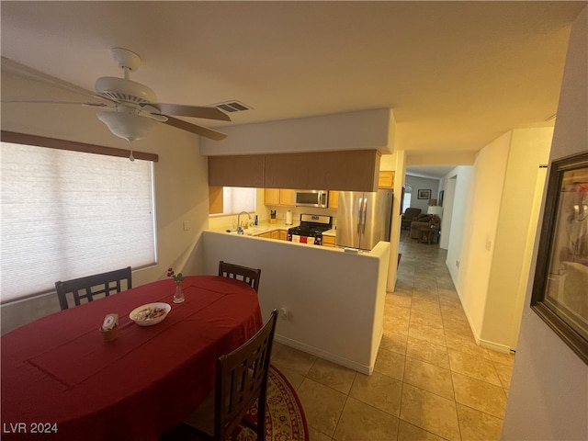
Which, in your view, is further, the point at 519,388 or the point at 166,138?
the point at 166,138

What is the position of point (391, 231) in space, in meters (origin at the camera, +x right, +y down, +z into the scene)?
(1.65, 0.19, 4.05)

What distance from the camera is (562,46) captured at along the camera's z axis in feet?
3.87

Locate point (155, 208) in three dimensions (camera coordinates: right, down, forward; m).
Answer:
(-1.53, -0.14, 2.65)

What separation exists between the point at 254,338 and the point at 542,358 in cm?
134

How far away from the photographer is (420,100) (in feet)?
6.24

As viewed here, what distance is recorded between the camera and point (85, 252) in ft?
7.06

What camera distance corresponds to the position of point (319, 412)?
1.86m

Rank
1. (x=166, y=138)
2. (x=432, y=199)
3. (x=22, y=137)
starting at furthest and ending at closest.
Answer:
(x=432, y=199)
(x=166, y=138)
(x=22, y=137)

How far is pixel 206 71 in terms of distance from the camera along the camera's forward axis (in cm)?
156

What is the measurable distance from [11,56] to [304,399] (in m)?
3.13

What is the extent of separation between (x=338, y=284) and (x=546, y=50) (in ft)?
6.72

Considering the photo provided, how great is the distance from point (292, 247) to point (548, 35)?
86.3 inches

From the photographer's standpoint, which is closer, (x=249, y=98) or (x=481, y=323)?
(x=249, y=98)

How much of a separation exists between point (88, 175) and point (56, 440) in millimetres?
1982

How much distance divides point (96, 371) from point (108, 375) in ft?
0.25

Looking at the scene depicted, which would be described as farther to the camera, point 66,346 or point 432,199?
point 432,199

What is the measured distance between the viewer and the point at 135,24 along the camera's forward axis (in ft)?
3.69

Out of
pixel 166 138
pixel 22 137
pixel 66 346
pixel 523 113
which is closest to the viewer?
pixel 66 346

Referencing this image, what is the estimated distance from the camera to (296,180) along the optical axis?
2.71 m

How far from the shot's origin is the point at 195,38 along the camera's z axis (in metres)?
1.22

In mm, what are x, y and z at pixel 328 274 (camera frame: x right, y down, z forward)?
(343, 534, 2381)

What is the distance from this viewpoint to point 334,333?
2406mm
